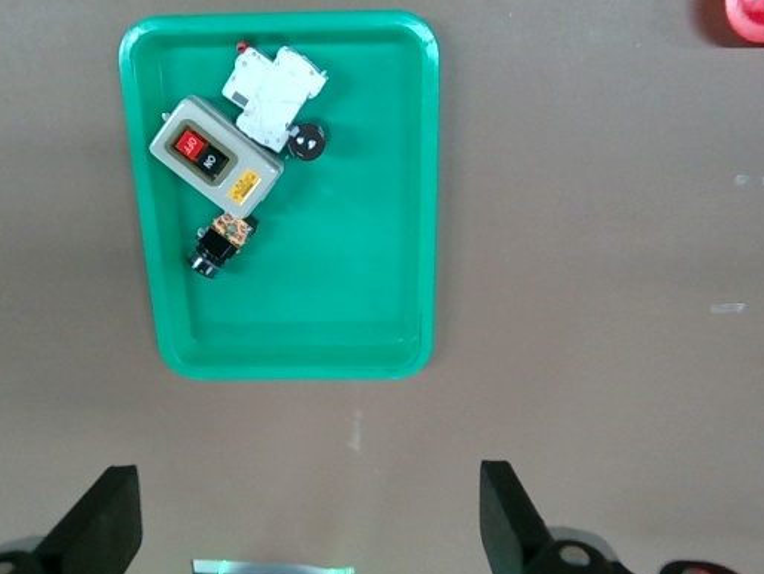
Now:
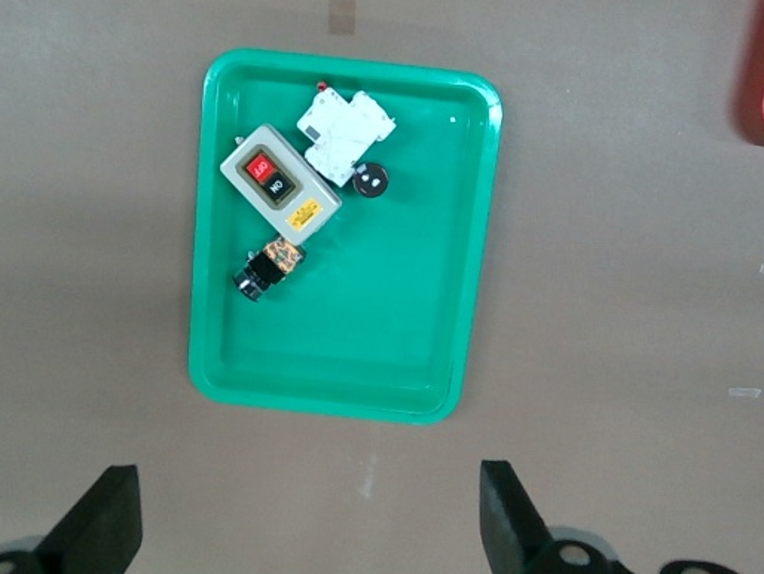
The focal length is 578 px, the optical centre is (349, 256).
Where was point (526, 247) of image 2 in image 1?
[485, 188]
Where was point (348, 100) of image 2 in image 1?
[272, 58]
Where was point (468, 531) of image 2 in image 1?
[461, 470]
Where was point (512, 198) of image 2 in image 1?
[463, 138]
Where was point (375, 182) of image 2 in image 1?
[311, 143]
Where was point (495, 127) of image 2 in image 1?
[433, 66]
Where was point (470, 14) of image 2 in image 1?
out of view
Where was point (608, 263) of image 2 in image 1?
[573, 194]
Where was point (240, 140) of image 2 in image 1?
[166, 117]
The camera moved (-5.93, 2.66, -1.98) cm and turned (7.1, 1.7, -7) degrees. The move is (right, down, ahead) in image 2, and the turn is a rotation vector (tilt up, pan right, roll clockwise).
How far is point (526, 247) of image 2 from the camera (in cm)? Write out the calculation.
In image 1: (485, 188)
Lens distortion: small
With the camera's turn undone = (485, 188) rotated by (-7.1, -1.7, 7) degrees = (469, 276)
Disparity in x = 469 − 526 = -57 px
Pixels from centre = 469 − 349 = 120 px
Depth = (focal length × move right − pixels from centre × move ahead) ÷ disparity = (578 × (-5.93) − 120 × (-1.98)) ÷ (-57) = (-3427.54 − (-237.6)) ÷ (-57) = -3189.94 ÷ (-57) = 56.0 cm
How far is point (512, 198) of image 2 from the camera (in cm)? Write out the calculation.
In image 1: (463, 138)
Lens distortion: small
With the camera's turn undone = (463, 138) rotated by (-7.1, -1.7, 7) degrees = (453, 225)
Disparity in x = 453 − 512 = -59 px
Pixels from centre = 453 − 349 = 104 px
Depth = (focal length × move right − pixels from centre × move ahead) ÷ disparity = (578 × (-5.93) − 104 × (-1.98)) ÷ (-59) = (-3427.54 − (-205.92)) ÷ (-59) = -3221.62 ÷ (-59) = 54.6 cm
